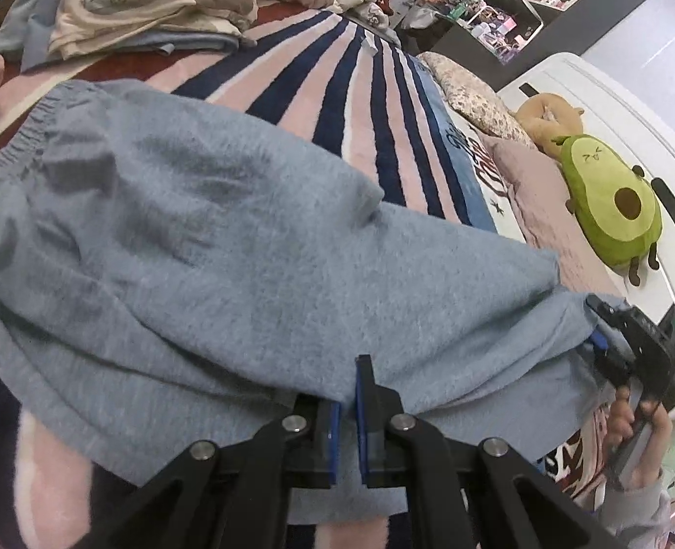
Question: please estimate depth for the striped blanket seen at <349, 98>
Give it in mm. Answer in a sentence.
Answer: The striped blanket seen at <349, 98> sits 379 mm from the camera.

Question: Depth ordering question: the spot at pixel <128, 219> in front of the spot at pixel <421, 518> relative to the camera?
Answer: no

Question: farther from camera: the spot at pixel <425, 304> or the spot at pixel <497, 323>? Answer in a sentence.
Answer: Between the spot at pixel <497, 323> and the spot at pixel <425, 304>, the one that lies farther from the camera is the spot at pixel <497, 323>.

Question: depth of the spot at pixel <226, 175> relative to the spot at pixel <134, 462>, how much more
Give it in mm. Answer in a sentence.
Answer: Behind the spot at pixel <134, 462>, at a greater camera distance, sits the spot at pixel <226, 175>, by 49 mm.

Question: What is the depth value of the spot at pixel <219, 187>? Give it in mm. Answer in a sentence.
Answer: The spot at pixel <219, 187> appears at a camera distance of 128 mm.

